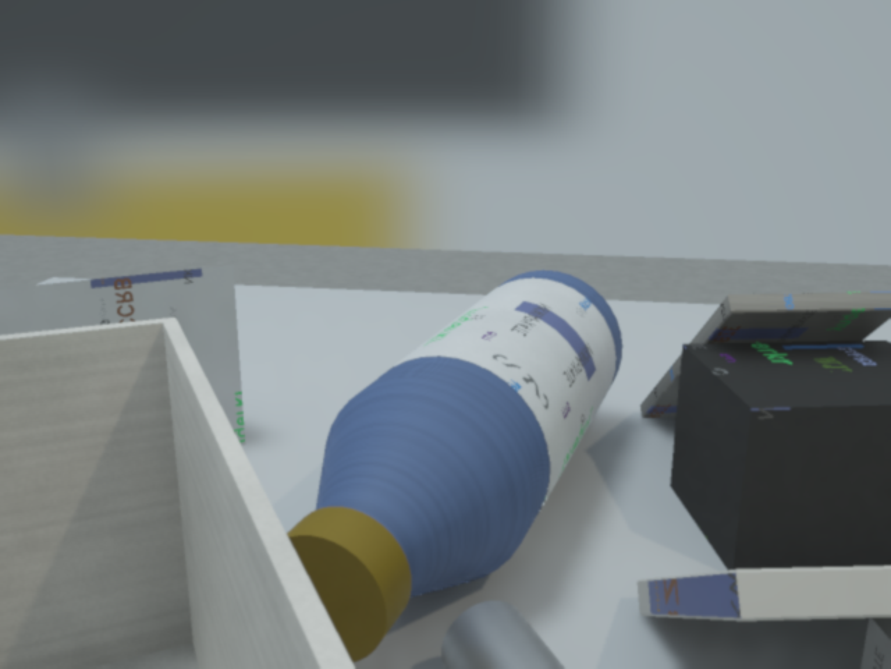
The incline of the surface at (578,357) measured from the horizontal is 57°.
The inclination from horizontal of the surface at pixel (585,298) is 36°.
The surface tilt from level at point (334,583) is 90°.
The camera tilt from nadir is 73°.
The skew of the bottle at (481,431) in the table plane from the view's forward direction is 21°.
